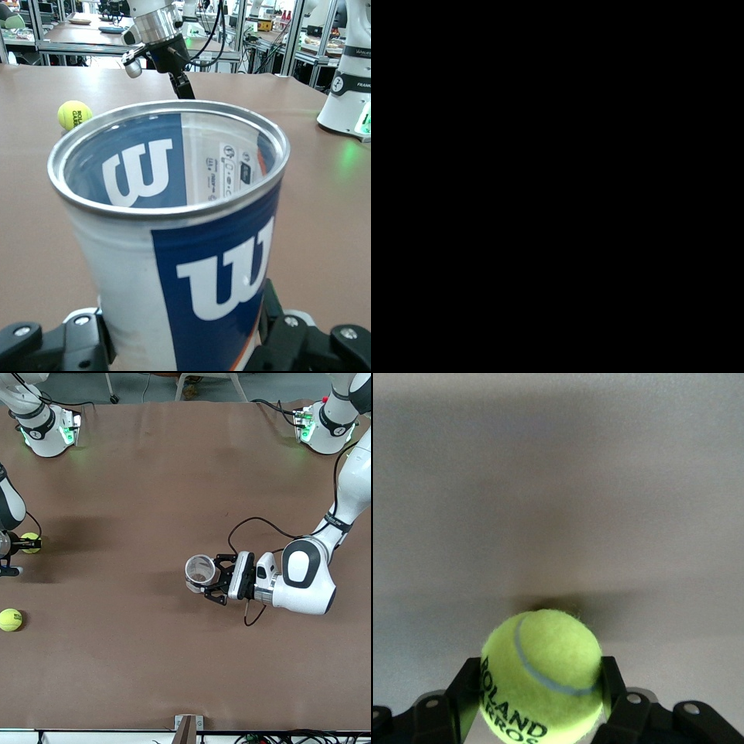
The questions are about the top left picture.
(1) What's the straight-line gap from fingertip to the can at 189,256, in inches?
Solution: 3.5
